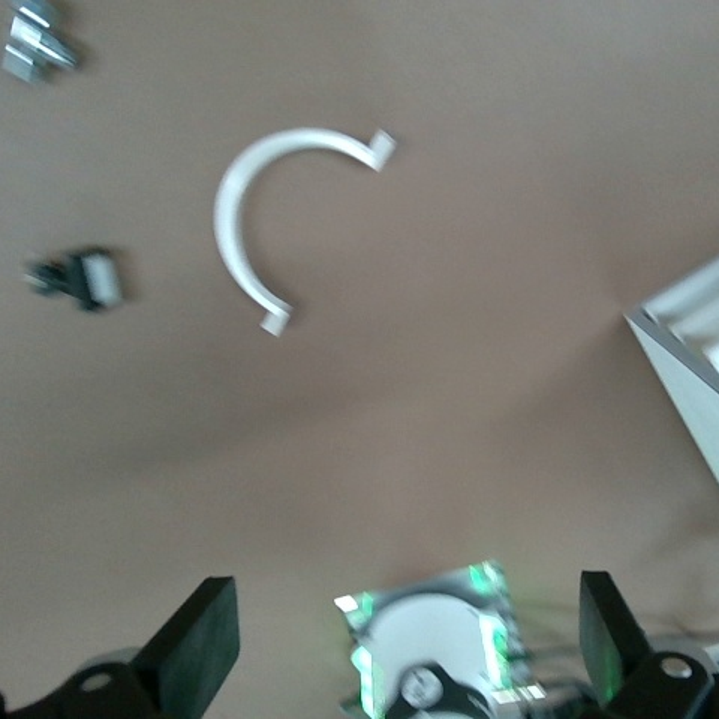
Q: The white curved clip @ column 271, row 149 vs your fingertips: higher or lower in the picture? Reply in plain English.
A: In the picture, the white curved clip @ column 271, row 149 appears higher than the fingertips.
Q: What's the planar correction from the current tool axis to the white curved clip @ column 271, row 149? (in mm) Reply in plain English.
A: In the gripper's own frame, pointing the fingers straight at the white curved clip @ column 271, row 149 calls for a shift of 134 millimetres left and 211 millimetres up.
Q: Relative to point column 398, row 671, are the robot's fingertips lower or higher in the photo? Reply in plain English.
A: In the photo, the robot's fingertips appear higher than point column 398, row 671.
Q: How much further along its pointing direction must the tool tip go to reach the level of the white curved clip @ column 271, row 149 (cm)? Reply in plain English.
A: In the pointing direction, the distance still to close between the jaws and the white curved clip @ column 271, row 149 is 32.5 centimetres.
